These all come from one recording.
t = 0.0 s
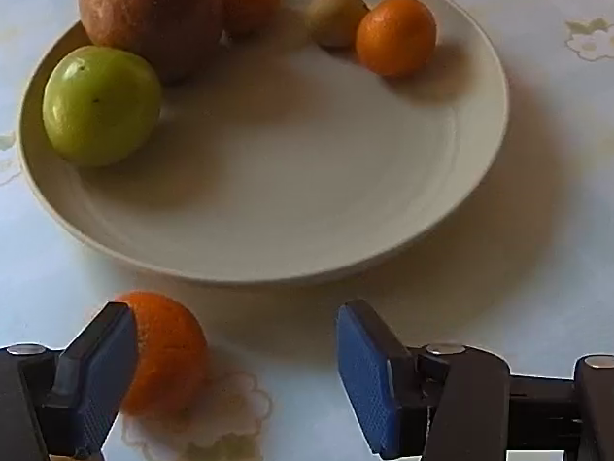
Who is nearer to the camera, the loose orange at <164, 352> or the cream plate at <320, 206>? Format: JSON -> {"value": "loose orange"}
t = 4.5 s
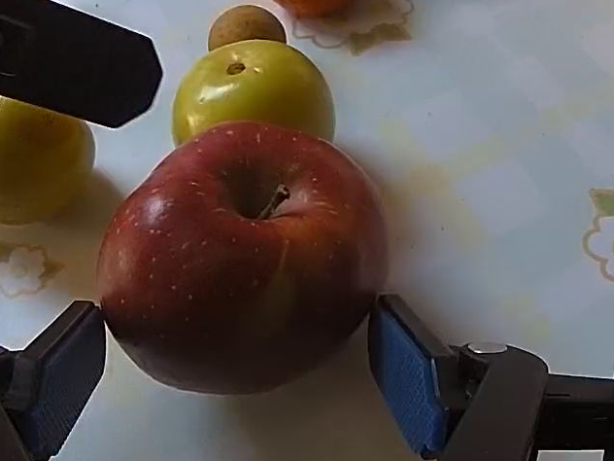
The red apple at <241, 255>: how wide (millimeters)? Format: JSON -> {"value_mm": 59}
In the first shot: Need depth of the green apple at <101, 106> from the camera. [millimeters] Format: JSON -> {"value_mm": 267}
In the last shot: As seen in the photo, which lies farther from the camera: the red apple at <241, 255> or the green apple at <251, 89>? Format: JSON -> {"value": "green apple"}
